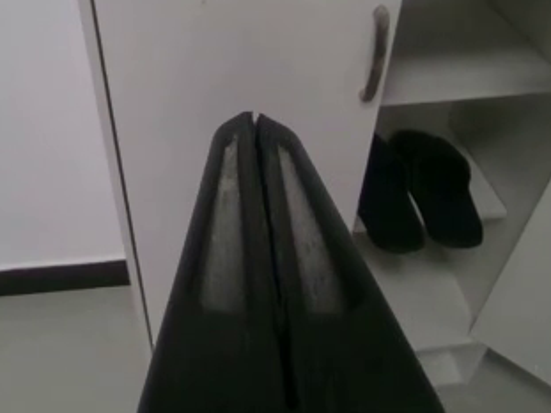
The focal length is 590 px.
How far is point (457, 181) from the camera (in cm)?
75.6
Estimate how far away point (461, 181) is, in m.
0.76
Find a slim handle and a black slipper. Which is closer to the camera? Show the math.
Slim handle: pixel (369, 91), depth: about 48.8 cm
Black slipper: pixel (440, 172), depth: about 76.7 cm
Compare the depths: 48.8 < 76.7
Closer: slim handle
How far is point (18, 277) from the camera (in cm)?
101.7
